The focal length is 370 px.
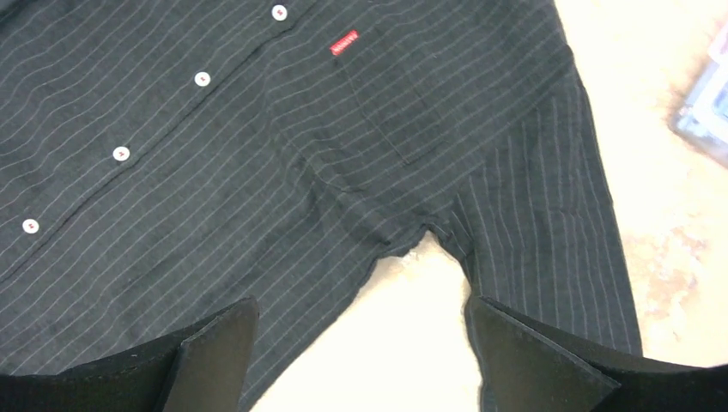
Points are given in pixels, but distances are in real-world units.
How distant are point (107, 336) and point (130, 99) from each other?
0.638 ft

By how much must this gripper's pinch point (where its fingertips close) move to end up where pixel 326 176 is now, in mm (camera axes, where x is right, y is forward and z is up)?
(-31, 134, 62)

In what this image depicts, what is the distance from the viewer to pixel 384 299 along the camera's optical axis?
0.991 ft

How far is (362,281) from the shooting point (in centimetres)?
29.0

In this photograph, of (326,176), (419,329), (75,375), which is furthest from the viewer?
(419,329)

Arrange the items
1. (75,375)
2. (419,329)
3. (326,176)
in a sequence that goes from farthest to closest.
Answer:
(419,329), (326,176), (75,375)

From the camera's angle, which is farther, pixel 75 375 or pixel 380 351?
pixel 380 351

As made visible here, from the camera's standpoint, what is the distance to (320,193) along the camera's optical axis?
0.294 meters

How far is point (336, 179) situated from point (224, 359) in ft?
0.605

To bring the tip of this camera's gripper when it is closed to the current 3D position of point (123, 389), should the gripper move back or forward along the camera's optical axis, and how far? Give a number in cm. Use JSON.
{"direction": "back", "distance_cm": 8.2}

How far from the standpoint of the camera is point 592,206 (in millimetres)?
298

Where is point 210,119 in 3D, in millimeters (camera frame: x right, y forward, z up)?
(-132, 305, 75)

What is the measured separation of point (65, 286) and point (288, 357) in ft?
0.628

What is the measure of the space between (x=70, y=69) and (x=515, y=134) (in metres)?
0.372

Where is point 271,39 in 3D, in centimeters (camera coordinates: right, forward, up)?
(-8.2, 30.8, 14.2)

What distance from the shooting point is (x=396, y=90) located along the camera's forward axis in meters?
0.302

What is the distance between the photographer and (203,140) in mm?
305

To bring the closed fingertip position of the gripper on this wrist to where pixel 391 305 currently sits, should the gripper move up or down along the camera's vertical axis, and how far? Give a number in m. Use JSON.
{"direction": "down", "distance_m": 0.040}

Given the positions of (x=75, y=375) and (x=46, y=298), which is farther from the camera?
(x=46, y=298)

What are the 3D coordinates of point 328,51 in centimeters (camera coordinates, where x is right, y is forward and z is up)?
(-3.5, 30.6, 13.1)

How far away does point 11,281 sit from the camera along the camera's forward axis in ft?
0.979

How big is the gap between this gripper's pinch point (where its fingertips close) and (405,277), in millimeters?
161

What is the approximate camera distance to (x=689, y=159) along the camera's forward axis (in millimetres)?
309

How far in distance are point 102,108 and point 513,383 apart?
35.9cm

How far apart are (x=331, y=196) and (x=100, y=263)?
0.639 ft

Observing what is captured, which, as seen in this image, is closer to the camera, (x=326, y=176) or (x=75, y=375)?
(x=75, y=375)

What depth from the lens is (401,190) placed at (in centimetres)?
30.2
